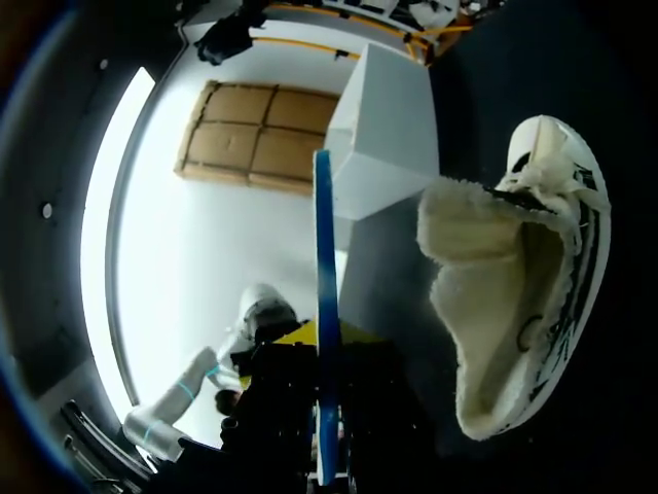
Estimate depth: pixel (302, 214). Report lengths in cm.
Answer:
I'd estimate 147.0 cm.
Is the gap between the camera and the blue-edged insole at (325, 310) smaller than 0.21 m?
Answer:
Yes
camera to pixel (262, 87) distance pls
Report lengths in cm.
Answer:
Pixel (262, 87) sits about 127.5 cm away.
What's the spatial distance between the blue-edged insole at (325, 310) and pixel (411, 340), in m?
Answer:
Roughly 0.260 m in a straight line.
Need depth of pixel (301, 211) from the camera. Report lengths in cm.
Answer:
Close to 146.8 cm.
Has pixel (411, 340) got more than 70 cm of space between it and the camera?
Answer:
No
